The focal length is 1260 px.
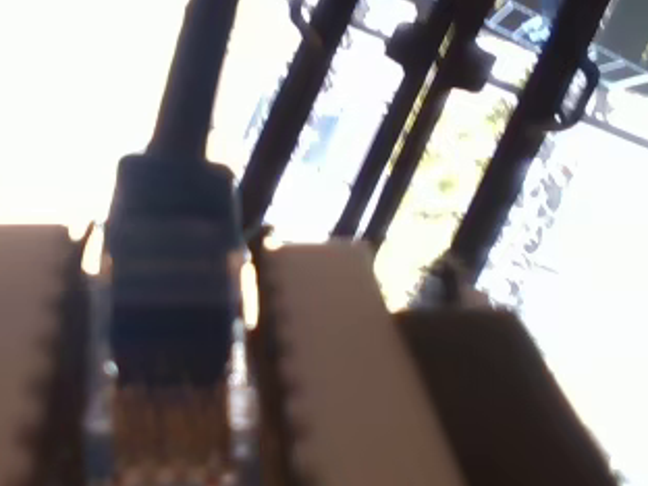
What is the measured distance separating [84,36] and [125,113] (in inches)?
8.47

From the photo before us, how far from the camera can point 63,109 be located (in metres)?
3.119

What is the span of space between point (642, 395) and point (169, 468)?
347.2 cm

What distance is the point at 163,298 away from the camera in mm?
108

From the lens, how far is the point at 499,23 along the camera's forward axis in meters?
2.673

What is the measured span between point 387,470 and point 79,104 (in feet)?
10.233

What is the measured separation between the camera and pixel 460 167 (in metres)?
2.865

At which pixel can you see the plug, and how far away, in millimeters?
[171, 383], 102 millimeters

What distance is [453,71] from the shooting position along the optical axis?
103.16 inches

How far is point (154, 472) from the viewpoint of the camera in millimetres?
96

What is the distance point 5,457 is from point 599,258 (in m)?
3.368

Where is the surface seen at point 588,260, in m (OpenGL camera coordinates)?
(0.679, -0.047, -3.374)

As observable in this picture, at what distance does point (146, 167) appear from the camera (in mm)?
127

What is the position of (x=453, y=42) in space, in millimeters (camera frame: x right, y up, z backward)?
(258, 402, -2599)

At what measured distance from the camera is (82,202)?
315.0 cm
